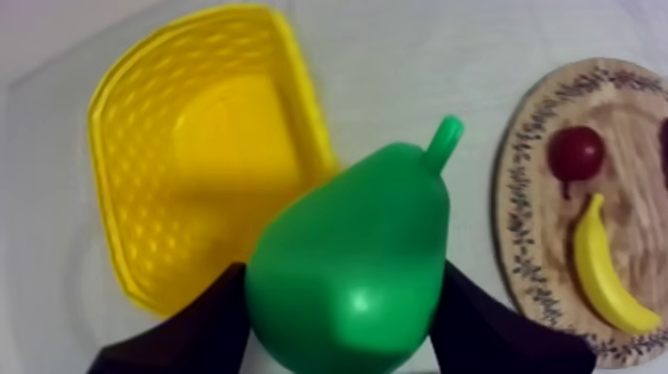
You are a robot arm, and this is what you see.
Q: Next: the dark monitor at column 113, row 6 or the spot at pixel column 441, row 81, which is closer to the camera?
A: I don't see a dark monitor.
